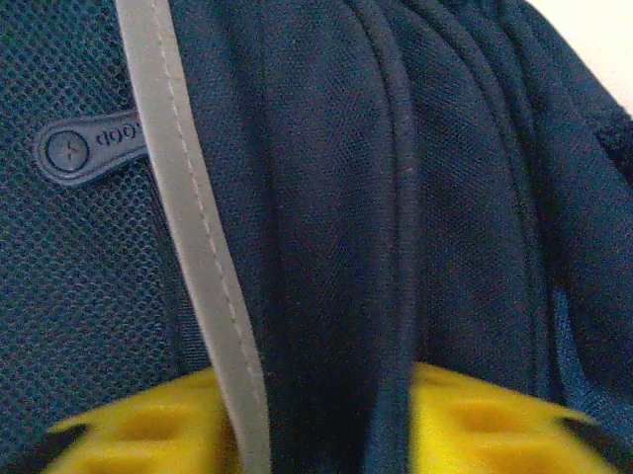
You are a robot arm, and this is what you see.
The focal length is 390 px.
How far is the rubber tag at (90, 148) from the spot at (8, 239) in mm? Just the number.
29
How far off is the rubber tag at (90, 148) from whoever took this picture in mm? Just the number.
93
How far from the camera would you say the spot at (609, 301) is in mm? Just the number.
96
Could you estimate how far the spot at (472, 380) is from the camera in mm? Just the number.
78
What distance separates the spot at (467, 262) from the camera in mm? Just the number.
102
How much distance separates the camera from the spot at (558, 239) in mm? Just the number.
104
